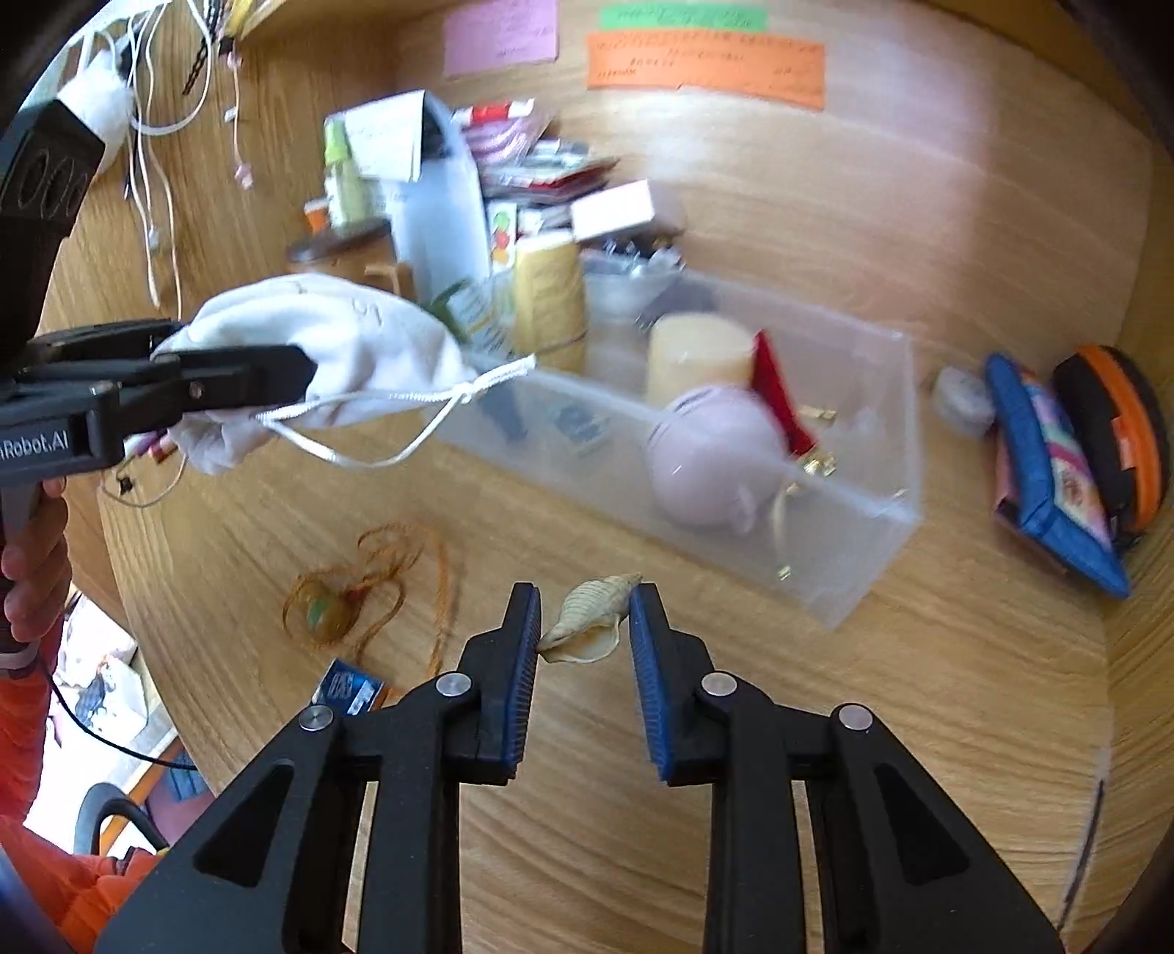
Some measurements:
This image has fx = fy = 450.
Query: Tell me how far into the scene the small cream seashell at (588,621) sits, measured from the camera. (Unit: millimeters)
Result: 110 millimeters
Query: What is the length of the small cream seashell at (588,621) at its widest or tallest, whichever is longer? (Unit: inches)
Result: 1.1 inches
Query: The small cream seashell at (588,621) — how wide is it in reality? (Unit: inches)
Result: 0.7 inches
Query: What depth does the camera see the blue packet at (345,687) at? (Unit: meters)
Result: 0.151 meters
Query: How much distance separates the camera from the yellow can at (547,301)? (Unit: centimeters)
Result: 23.6 centimeters
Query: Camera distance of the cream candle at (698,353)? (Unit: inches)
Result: 7.9 inches
